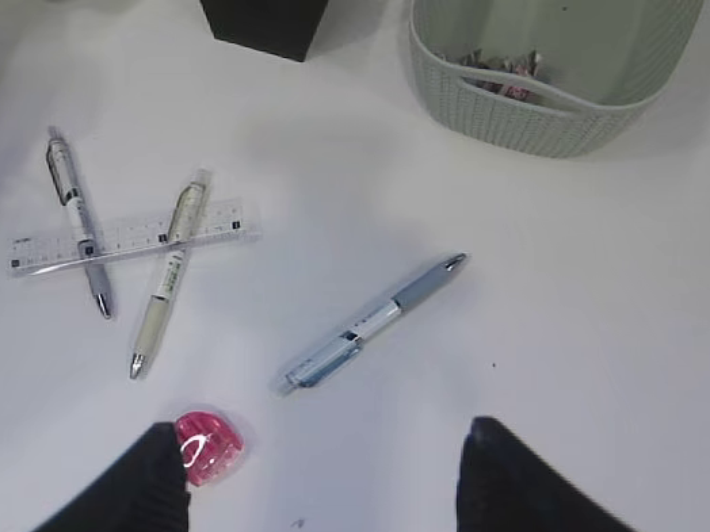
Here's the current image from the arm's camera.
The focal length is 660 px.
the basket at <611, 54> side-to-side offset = Right: 0.207 meters.
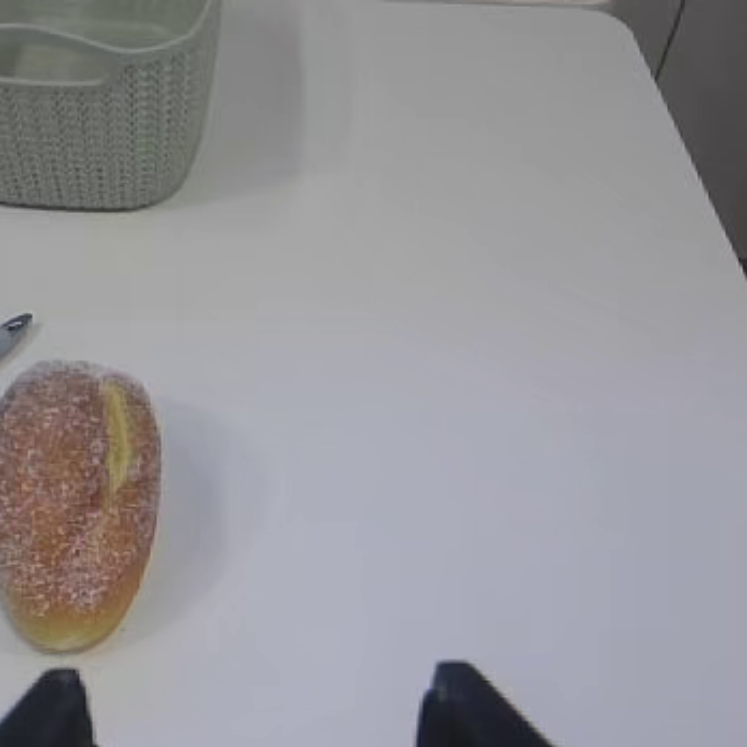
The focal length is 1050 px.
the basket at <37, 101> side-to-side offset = Left: 0.085 meters.
